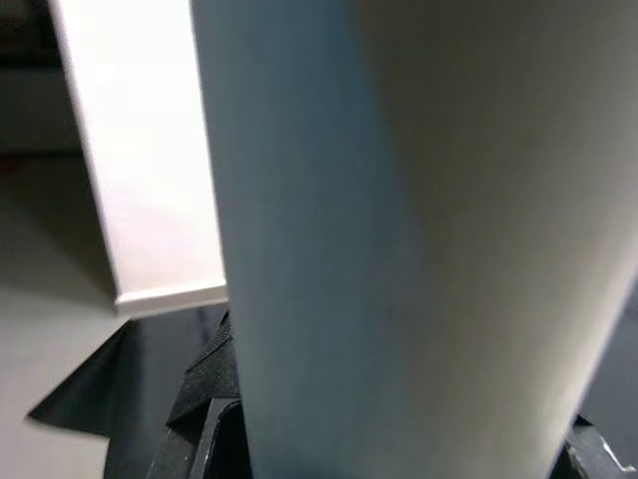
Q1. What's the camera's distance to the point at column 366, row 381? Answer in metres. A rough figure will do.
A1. About 0.05 m from the camera.

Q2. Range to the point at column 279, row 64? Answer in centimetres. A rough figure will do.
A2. Approximately 4 cm.

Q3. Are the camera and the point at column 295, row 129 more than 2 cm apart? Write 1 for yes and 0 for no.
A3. 1

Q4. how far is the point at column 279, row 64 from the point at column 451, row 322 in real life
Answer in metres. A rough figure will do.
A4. Estimated: 0.04 m.

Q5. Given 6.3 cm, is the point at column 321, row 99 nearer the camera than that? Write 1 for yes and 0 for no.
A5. 1

